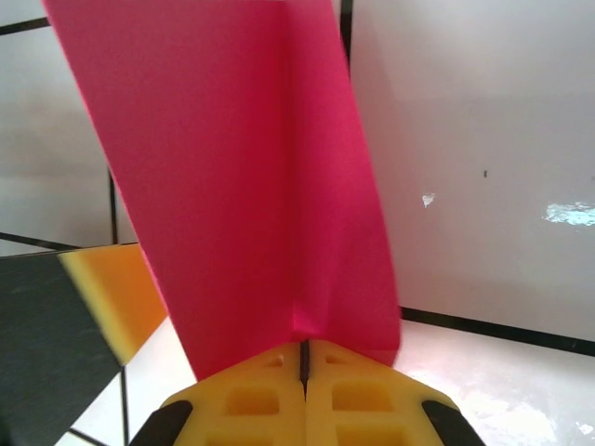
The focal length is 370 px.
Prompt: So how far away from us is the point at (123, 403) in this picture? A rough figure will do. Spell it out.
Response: seventeen centimetres

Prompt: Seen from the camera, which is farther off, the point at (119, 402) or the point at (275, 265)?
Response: the point at (119, 402)

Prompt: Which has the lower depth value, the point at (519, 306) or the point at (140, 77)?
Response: the point at (140, 77)

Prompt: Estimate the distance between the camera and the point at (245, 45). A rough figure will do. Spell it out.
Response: nine centimetres

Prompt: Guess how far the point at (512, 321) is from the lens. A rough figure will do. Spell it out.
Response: ten centimetres

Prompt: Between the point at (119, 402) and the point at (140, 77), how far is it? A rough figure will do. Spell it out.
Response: sixteen centimetres

